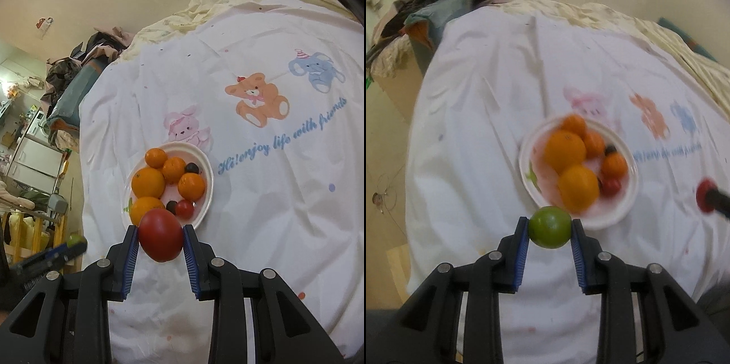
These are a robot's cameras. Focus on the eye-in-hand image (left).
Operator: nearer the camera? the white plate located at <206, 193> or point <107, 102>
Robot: the white plate located at <206, 193>
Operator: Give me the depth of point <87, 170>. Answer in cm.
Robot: approximately 48.5 centimeters
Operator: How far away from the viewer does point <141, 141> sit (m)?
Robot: approximately 0.400 meters
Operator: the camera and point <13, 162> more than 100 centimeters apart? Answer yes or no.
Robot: yes
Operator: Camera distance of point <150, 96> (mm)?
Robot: approximately 427 millimeters
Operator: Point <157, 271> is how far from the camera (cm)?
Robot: approximately 26.5 centimeters
